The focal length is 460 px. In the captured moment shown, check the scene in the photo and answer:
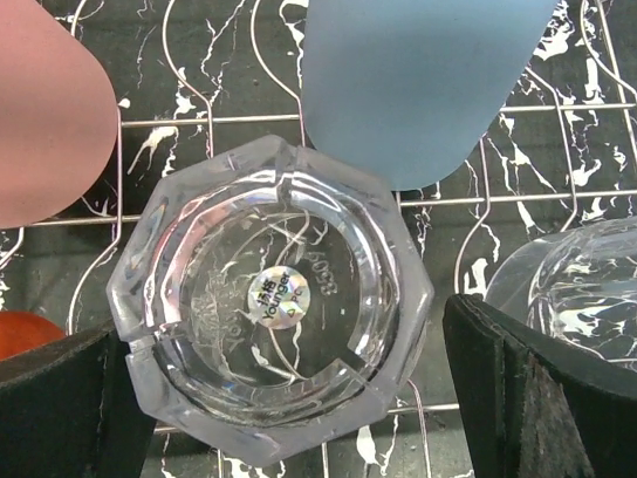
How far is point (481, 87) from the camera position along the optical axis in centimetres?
12.7

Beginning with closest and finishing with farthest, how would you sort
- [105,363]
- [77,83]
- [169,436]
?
[105,363] < [77,83] < [169,436]

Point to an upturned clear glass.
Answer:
[273, 357]

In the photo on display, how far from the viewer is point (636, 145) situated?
247 mm

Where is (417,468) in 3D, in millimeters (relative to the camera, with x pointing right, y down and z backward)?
(47, 109, -214)

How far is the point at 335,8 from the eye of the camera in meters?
0.118

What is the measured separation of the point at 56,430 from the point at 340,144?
12.5 cm

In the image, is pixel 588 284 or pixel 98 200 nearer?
pixel 588 284

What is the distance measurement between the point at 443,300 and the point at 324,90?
0.127 m

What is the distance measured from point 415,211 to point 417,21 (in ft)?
0.465

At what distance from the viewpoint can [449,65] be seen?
0.114 metres

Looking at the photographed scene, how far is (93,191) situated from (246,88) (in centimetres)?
9.5

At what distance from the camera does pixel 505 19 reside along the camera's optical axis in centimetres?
10.3

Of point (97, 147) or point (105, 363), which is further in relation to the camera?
point (97, 147)

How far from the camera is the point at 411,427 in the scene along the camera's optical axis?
21.7 centimetres

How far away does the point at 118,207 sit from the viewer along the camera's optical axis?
0.236 metres

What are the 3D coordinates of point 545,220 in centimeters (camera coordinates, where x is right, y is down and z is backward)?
(12.0, -1.0, -23.9)

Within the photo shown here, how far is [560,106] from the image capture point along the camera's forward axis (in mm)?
252
